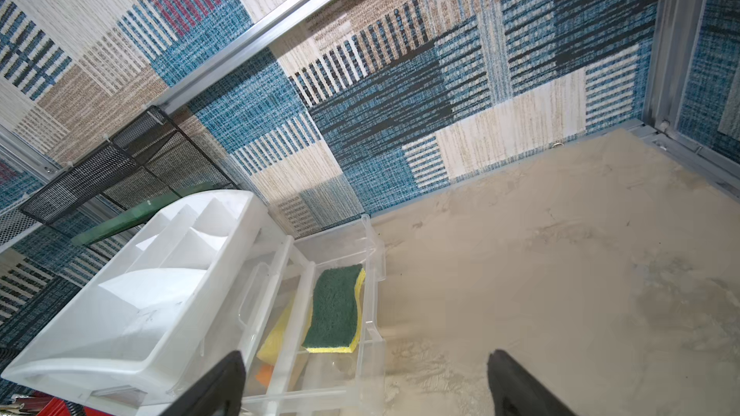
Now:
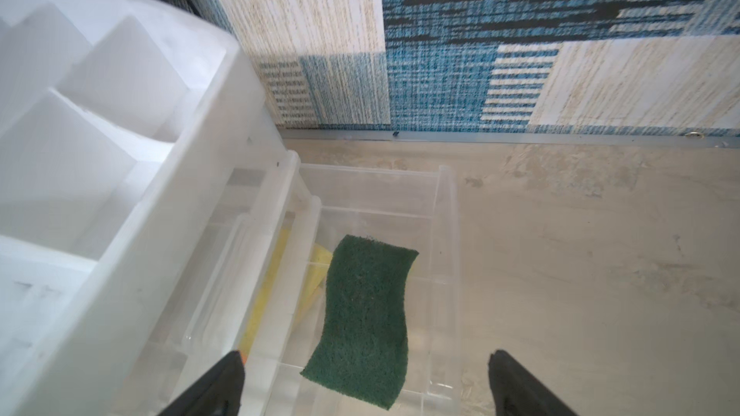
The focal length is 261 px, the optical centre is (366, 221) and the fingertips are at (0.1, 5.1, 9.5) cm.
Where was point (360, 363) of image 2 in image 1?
[331, 328]
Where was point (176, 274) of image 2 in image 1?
[228, 287]
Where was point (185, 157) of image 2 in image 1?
[232, 239]
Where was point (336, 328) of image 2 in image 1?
[319, 315]
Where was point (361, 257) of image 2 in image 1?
[331, 278]
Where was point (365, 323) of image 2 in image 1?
[333, 307]
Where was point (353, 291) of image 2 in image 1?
[327, 294]
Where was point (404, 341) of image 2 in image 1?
[354, 308]
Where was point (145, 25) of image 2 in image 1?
[219, 199]
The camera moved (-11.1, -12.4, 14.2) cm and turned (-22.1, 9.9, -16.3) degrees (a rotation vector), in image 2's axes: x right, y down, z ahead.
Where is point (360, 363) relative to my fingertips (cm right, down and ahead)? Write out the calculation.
Match in image 1: (331, 328)
Lens distortion: small
Corrected for the turn = (331, 328) rotated by (22.1, -9.9, 16.3) degrees = (273, 205)
Parallax in y = 205 - 363 = -158 px
Pixels from centre = 205 - 221 = -16 px
Depth = (focal length × move down - pixels from centre × move ahead) / parallax = (261 × (-12.4) - (-16) × 14.2) / (-158) = (-3236.4 - (-227.2)) / (-158) = -3009.2 / (-158) = 19.0 cm
Right of the camera ≈ -0.4 cm
Down from the camera ≈ 9.7 cm
Offset = (right, down, depth) - fingertips = (-0.4, 9.7, 19.0) - (0.1, 5.1, 9.5) = (-0.5, 4.6, 9.5) cm
Would closing now pinch that exact spot? no
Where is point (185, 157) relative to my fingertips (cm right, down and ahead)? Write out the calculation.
Match in image 1: (232, 239)
Lens distortion: small, but non-square pixels can throw off triangulation
Estimated depth ≈ 12.5 cm
Right of the camera ≈ -8.7 cm
Down from the camera ≈ -2.9 cm
Offset = (right, down, depth) - fingertips = (-8.7, -2.9, 12.5) - (0.1, 5.1, 9.5) = (-8.8, -8.0, 3.0) cm
Would closing now pinch that exact spot? no
